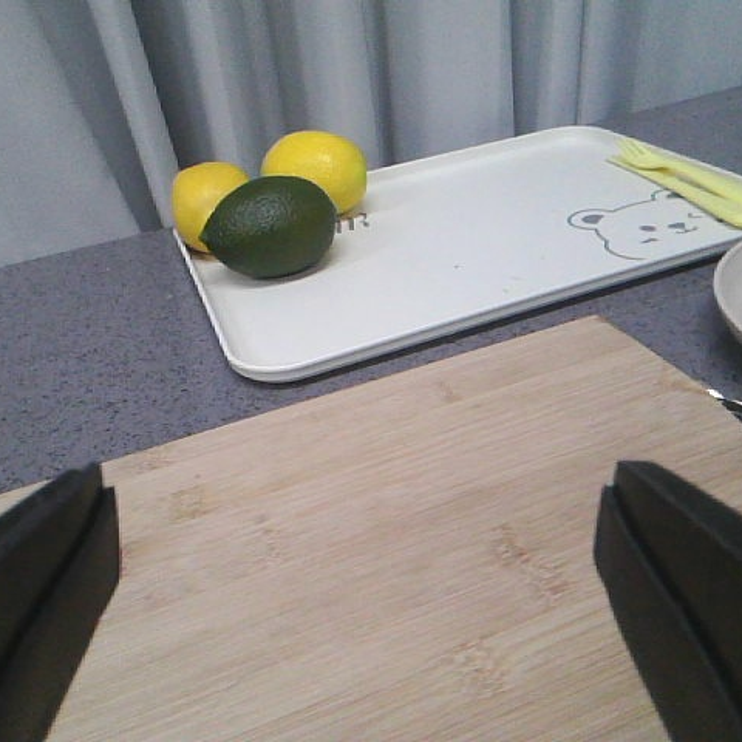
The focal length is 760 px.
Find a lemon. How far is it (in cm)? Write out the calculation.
Location: (325, 158)
Opposite edges: (277, 142), (365, 187)
Size in pixels = sqrt((365 - 277)^2 + (187 - 142)^2) = 99 px
True size: about 7.4 cm
Depth = focal length * true size / size in pixels = 760 * 7.4 / 99 = 56.8 cm
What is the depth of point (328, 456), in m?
0.317
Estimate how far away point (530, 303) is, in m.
0.420
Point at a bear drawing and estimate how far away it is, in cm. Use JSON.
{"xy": [634, 231], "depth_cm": 49.8}
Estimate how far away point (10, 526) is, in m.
0.083
